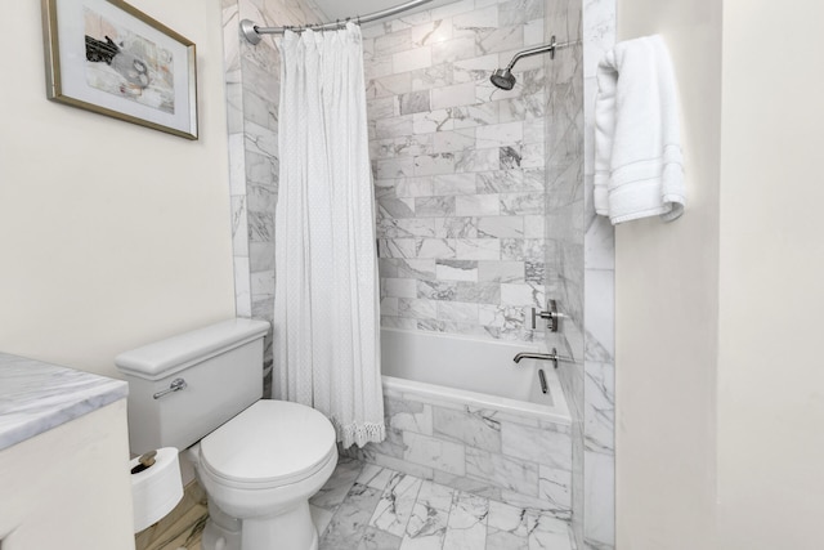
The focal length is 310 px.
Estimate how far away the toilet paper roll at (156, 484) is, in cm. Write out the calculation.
Edges: (175, 447), (135, 533)
True span ≈ 19.1 cm
Span in pixels = √((175 - 135)² + (533 - 447)²) = 95 px
Distance = focal length × true span / span in pixels = 310 × 19.1 / 95 = 62.3 cm
